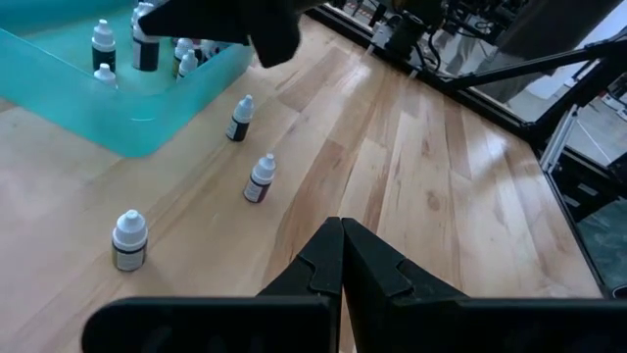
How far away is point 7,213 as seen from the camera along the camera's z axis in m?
0.20

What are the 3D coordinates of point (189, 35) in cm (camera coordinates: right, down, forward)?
(-9.3, -10.5, 23.0)

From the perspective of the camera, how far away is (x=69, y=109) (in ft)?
0.77

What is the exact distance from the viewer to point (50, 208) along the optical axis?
0.21m

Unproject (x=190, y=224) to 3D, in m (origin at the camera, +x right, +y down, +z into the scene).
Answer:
(-0.096, 0.034, 0.241)

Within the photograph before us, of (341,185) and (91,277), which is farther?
(341,185)

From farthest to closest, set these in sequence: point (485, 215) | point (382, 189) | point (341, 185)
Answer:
point (485, 215) → point (382, 189) → point (341, 185)

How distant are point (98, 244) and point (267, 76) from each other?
1.027 feet

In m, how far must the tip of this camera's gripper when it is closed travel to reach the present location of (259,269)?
0.15

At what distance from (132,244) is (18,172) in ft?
0.35

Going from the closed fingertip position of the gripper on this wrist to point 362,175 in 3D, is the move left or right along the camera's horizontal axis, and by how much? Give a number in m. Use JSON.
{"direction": "right", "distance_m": 0.045}

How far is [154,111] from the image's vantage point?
23.1cm

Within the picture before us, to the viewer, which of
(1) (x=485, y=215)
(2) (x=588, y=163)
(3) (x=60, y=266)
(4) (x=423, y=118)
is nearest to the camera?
(3) (x=60, y=266)

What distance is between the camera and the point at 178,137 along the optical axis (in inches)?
11.66

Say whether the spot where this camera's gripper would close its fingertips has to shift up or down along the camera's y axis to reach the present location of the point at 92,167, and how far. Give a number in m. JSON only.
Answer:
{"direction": "up", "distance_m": 0.029}

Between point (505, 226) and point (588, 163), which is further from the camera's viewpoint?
point (588, 163)

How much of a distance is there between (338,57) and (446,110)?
0.807 feet

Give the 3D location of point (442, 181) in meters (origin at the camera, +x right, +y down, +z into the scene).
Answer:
(0.176, 0.003, 0.442)

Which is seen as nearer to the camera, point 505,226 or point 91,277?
point 91,277

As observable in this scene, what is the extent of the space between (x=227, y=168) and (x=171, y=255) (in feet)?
0.33

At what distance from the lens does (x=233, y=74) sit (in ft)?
1.24

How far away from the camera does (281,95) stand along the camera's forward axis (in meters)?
0.42

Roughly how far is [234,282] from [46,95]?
19.4 cm

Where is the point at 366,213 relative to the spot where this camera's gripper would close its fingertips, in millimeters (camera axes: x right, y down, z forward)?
(43, 16, 221)

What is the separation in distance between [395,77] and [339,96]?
0.22 metres

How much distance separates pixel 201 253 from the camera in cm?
22.8

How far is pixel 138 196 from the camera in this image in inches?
9.39
